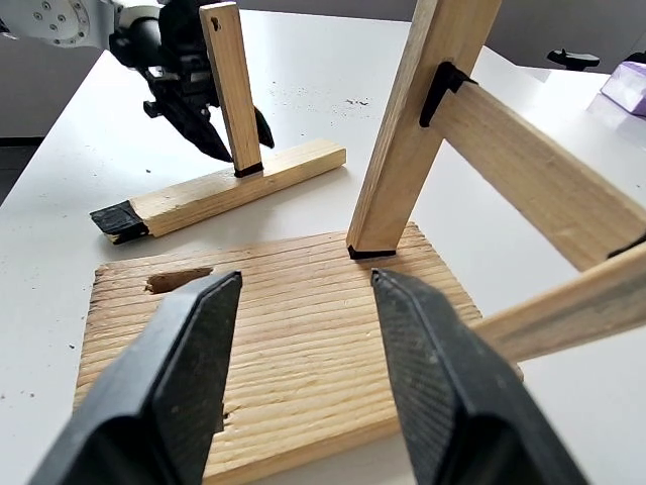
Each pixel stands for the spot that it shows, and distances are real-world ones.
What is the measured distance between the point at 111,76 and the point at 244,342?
1.504ft

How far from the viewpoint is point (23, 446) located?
0.488 ft

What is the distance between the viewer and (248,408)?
147 millimetres

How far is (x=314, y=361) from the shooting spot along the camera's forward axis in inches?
6.47

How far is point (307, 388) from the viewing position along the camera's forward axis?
155mm

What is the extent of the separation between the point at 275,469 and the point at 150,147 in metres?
0.32

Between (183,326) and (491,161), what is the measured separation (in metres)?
0.13

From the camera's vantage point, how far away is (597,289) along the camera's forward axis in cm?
9.0

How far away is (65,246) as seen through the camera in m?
0.23

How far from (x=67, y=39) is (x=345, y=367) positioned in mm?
346

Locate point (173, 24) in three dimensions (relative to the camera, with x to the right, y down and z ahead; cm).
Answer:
(-10.4, -16.9, 21.9)

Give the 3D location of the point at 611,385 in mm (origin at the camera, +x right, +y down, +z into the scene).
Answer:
(191, 82, 197)

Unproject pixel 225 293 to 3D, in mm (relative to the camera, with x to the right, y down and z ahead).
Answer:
(-26, 9, 86)

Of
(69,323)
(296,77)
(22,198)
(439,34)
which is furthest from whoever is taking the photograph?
(296,77)

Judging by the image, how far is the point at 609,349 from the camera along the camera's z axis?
0.705 feet

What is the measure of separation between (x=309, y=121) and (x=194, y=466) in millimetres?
386

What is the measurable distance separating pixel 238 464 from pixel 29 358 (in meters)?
0.14

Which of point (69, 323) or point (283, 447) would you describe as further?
point (69, 323)

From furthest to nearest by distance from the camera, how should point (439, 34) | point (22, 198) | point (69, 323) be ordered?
point (22, 198)
point (69, 323)
point (439, 34)

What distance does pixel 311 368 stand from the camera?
6.37 inches

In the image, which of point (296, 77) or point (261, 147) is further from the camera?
point (296, 77)

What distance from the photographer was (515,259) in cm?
26.4

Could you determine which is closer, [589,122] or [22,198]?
[22,198]
